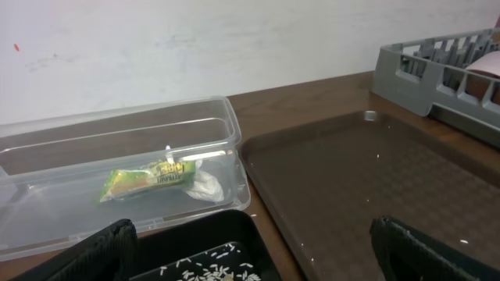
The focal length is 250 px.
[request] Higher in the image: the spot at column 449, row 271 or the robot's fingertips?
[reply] In the image, the robot's fingertips appear higher than the spot at column 449, row 271.
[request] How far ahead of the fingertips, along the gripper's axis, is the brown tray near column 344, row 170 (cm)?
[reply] Close to 23.7 cm.
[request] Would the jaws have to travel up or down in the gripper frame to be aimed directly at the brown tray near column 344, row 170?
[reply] The gripper should go down.
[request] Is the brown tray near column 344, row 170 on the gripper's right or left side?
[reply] I'm going with right.
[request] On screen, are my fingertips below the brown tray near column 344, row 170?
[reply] Yes.
